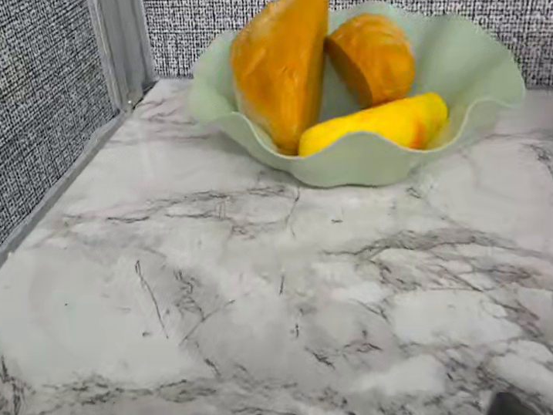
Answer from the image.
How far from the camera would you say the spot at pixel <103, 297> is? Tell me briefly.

That's 0.292m.

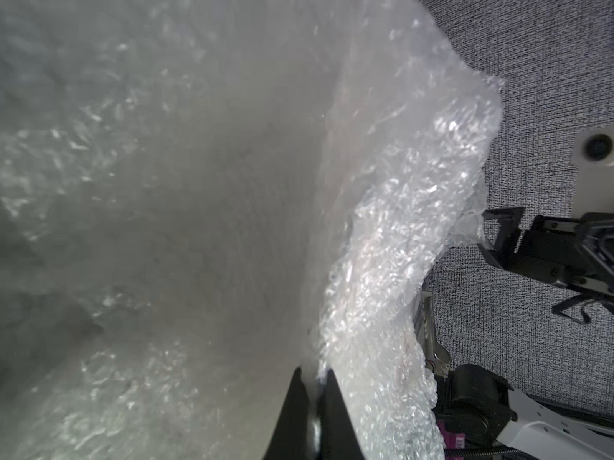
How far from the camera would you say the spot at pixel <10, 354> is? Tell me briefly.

That's 0.079m.

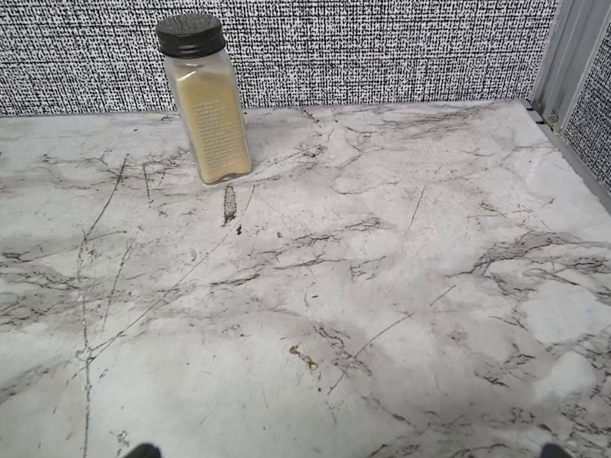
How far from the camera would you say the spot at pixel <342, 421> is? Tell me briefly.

That's 0.181m.

